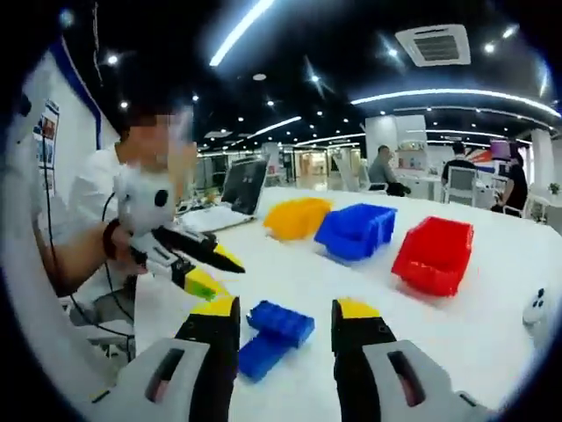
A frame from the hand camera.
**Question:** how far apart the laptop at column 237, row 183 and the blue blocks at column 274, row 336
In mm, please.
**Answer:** 724 millimetres

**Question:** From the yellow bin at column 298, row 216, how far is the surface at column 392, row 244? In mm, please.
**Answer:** 237 millimetres

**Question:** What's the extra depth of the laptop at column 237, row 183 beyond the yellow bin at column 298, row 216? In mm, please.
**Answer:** 353 millimetres

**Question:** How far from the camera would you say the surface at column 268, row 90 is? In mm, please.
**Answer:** 3095 millimetres

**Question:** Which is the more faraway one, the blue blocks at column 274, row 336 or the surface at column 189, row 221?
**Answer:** the surface at column 189, row 221

